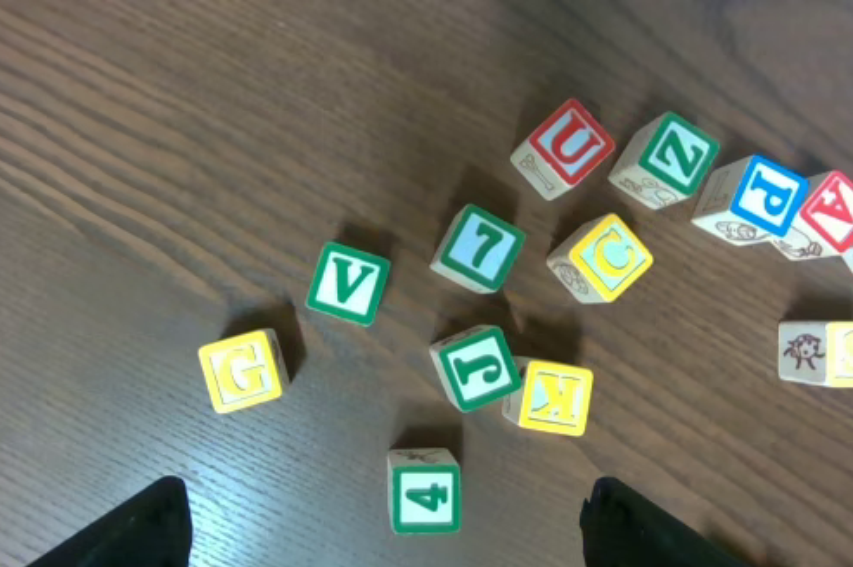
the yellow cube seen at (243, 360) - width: 3.4 centimetres
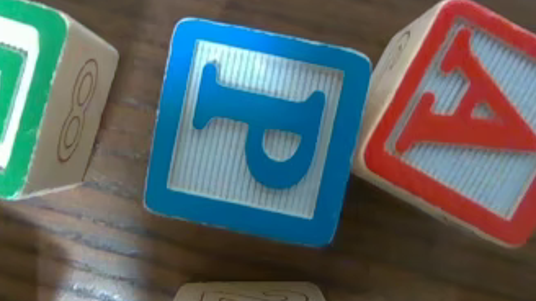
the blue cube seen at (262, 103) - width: 3.0 centimetres
